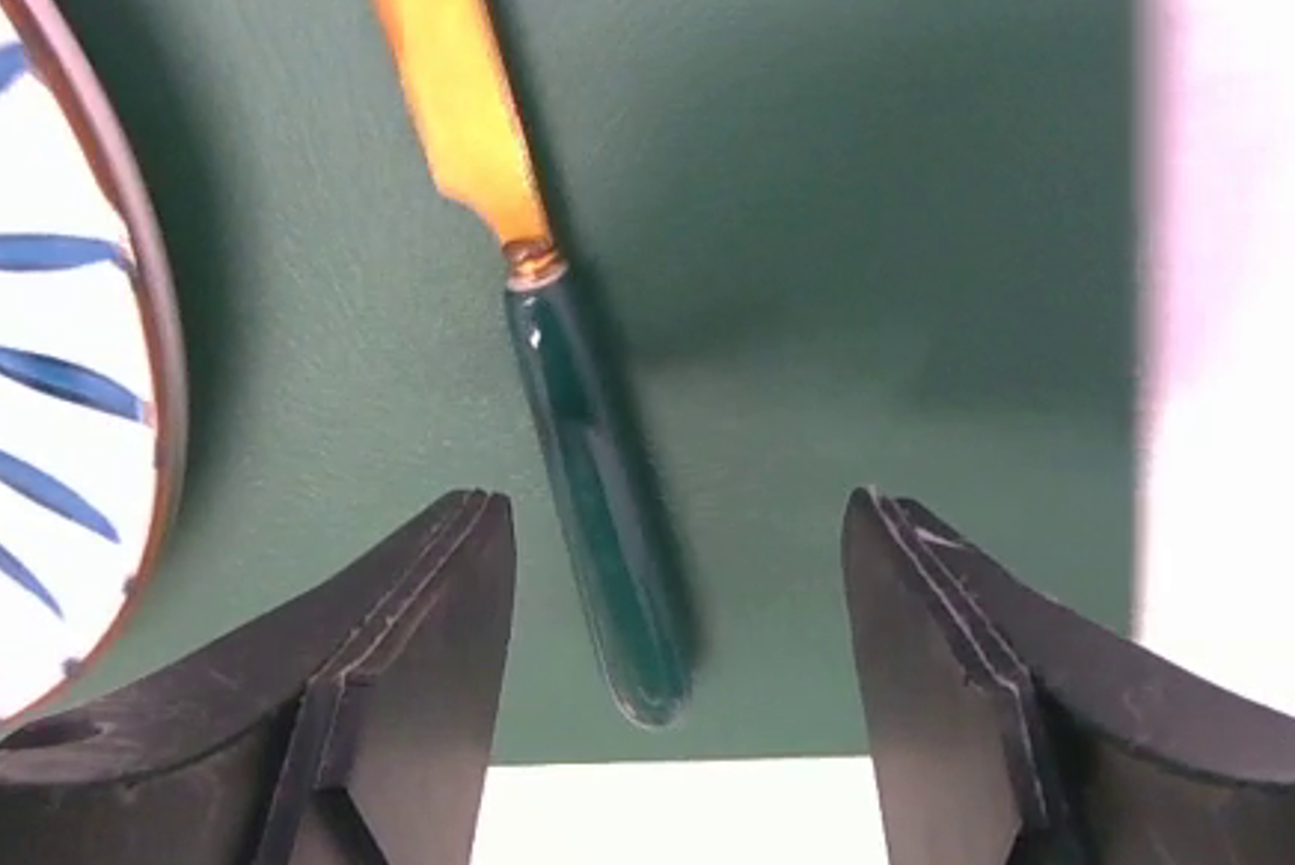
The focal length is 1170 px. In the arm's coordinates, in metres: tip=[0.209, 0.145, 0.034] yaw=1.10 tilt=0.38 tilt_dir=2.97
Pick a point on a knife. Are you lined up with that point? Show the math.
Knife: pixel (604, 503)
Where the gripper would land: (682, 395)
Gap right in the picture: about -0.011 m
Gap up in the picture: about -0.017 m
Picture right, in the arm's axes = (cos(yaw), sin(yaw)) = (cos(1.10), sin(1.10)) = (0.454, 0.891)
Picture up, in the arm's axes = (-sin(yaw), cos(yaw)) = (-0.891, 0.454)
Move = gap right * picture right + gap up * picture up = -0.011 * (0.454, 0.891) + (-0.017) * (-0.891, 0.454) = (0.010, -0.018) m
Goal = tip + move = (0.209, 0.145) + (0.010, -0.018) = (0.219, 0.127) m
Distance to move = sqrt(0.010^2 + (-0.018)^2) = 0.021 m
Lined up (within 0.02 m)? 0.021 >= 0.02, so no
